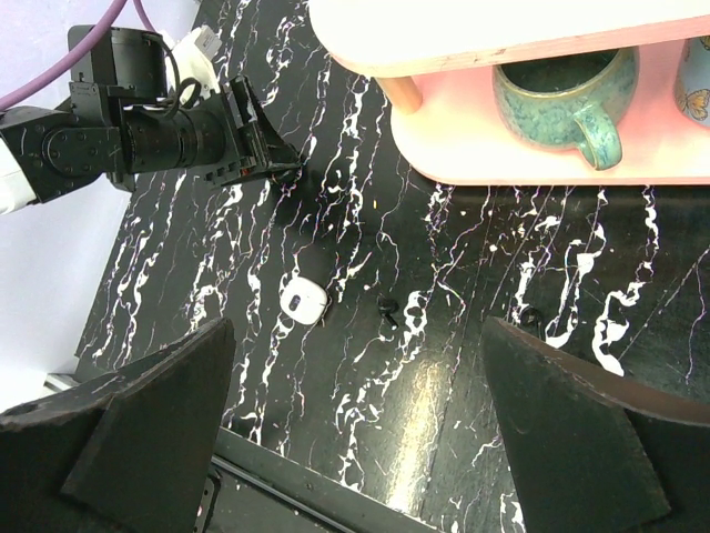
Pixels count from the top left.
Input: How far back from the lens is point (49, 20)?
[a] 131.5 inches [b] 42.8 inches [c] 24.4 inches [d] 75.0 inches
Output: c
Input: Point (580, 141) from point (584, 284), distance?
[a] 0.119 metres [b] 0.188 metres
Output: a
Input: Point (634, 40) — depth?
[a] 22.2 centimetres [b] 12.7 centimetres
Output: a
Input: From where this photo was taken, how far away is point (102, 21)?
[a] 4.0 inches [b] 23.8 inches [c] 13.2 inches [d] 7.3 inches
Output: c
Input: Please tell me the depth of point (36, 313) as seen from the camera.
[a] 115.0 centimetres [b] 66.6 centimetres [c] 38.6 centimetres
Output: b
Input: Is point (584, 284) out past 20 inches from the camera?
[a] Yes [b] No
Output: b
